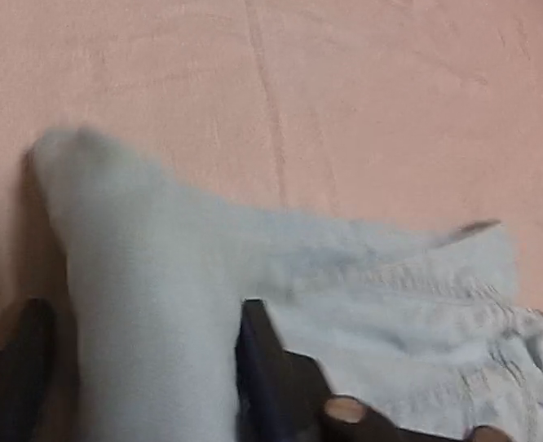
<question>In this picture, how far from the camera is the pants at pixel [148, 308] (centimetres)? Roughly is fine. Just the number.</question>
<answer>10</answer>
